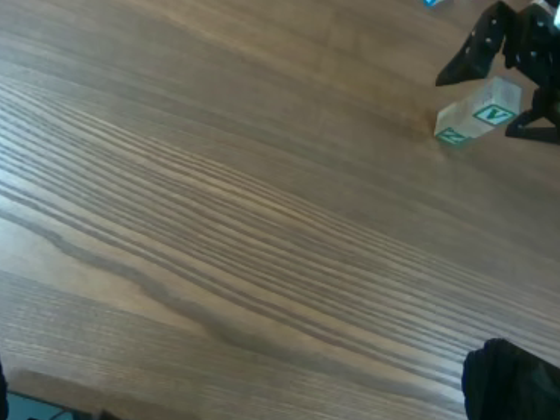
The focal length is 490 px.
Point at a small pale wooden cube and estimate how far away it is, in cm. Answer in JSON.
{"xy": [489, 108], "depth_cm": 45.8}
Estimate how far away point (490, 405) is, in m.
0.09
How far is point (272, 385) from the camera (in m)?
0.42
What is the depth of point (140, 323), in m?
0.41
